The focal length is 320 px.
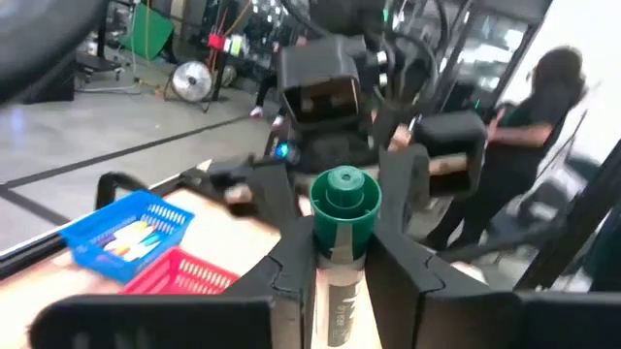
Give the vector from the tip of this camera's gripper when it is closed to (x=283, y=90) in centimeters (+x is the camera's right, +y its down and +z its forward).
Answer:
(-2.7, -7.1, 7.7)

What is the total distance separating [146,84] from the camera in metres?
4.120

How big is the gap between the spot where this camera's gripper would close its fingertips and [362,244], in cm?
2.1

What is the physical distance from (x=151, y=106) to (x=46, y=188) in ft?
6.936

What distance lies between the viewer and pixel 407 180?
19.2 cm

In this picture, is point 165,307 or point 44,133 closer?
point 165,307

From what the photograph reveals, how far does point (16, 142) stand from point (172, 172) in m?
1.057

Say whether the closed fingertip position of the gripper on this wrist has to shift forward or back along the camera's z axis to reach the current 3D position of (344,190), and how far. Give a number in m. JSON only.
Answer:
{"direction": "back", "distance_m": 0.029}

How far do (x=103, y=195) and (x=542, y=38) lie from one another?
430.2cm

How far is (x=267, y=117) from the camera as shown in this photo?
14.603 feet

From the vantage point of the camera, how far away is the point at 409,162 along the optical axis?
7.89 inches

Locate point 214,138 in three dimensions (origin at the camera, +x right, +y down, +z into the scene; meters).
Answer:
(-1.085, -0.437, 3.491)

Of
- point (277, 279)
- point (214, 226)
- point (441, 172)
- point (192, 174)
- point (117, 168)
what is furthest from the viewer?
point (117, 168)

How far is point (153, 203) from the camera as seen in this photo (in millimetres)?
538

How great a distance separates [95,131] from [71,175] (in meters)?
0.842

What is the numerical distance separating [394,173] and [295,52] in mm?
95

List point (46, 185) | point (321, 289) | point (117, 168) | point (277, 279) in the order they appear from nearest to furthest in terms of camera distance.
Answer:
point (277, 279)
point (321, 289)
point (46, 185)
point (117, 168)

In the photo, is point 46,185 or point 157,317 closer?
point 157,317

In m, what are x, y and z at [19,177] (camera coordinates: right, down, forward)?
(-1.794, 0.003, 1.906)

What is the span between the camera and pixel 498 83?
3.677m

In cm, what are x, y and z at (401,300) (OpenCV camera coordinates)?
(2.0, 2.7, 6.9)

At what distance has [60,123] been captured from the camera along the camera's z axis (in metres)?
2.701

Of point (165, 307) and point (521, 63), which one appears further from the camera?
point (521, 63)

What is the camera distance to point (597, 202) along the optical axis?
0.493 metres

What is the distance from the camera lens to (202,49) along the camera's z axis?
4.306m

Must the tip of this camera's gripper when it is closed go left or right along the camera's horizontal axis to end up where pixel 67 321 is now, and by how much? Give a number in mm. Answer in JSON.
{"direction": "left", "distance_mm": 38}

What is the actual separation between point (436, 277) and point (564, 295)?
0.095 feet
